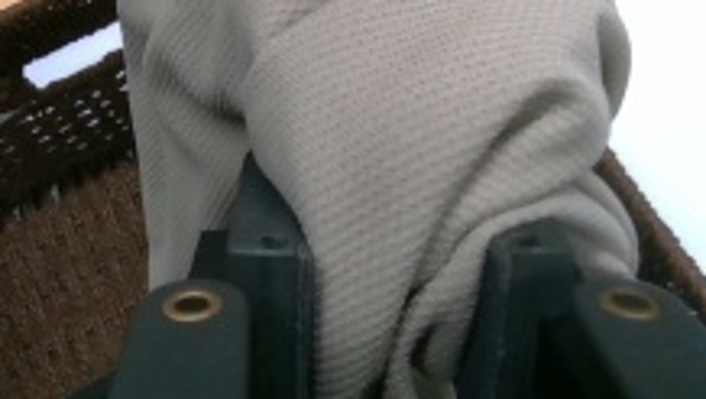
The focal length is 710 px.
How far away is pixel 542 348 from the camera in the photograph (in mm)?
80

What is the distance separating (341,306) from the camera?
0.081 meters

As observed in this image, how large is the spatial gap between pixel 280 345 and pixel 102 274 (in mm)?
273

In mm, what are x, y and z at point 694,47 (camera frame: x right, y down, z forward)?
(173, -78, 368)

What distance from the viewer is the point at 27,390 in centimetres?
30.6

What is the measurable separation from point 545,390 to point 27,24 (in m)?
0.241

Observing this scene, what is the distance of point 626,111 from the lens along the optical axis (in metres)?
0.358

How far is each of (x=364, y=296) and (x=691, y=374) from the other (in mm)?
33

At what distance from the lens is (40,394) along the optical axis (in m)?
0.305

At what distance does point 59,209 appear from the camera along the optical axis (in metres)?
0.342

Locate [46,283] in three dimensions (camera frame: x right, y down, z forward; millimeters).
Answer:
(-146, 40, 327)

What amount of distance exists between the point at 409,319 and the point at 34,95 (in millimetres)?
256

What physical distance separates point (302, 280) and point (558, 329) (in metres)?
0.028

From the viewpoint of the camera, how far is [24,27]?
0.254 m

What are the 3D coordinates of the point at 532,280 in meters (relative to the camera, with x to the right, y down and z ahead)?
(0.019, 0.009, 0.078)

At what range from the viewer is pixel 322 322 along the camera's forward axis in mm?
83

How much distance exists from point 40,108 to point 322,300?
0.260 m

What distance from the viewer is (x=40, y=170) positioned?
1.093ft
